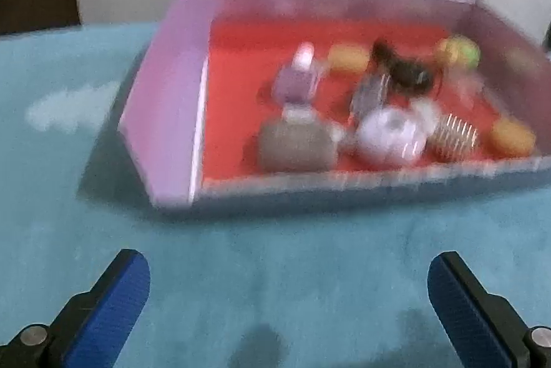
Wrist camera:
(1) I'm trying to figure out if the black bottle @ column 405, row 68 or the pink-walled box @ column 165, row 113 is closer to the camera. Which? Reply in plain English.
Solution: Of the black bottle @ column 405, row 68 and the pink-walled box @ column 165, row 113, the shallower in depth is the pink-walled box.
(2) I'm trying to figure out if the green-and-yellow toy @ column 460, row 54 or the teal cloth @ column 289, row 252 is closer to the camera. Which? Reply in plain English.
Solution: Of the green-and-yellow toy @ column 460, row 54 and the teal cloth @ column 289, row 252, the shallower in depth is the teal cloth.
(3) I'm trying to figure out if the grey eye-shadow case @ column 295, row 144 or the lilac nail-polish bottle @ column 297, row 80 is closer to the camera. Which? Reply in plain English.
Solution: Of the grey eye-shadow case @ column 295, row 144 and the lilac nail-polish bottle @ column 297, row 80, the shallower in depth is the grey eye-shadow case.
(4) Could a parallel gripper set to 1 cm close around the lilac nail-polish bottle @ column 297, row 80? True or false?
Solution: false
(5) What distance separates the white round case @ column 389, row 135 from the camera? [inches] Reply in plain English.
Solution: Seen from the camera, the white round case @ column 389, row 135 lies at a depth of 9.5 in.
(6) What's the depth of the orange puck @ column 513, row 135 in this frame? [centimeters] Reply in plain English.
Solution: The orange puck @ column 513, row 135 is at a depth of 26.1 cm.
